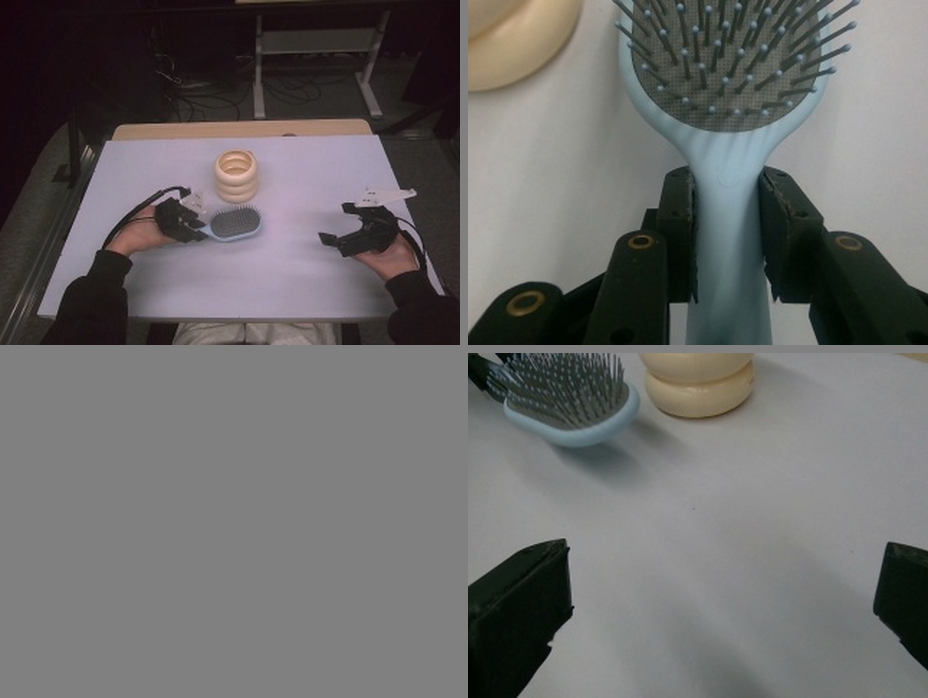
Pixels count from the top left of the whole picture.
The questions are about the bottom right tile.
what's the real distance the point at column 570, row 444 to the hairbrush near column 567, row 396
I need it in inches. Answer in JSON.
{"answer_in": 1.3}
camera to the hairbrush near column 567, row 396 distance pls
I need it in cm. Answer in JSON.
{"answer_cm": 20.9}
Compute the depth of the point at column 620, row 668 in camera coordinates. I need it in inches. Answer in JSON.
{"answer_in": 6.2}
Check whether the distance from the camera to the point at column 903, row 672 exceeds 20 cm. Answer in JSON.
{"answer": false}
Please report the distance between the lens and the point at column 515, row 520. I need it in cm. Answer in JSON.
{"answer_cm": 22.4}
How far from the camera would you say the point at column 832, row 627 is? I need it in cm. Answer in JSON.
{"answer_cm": 16.1}
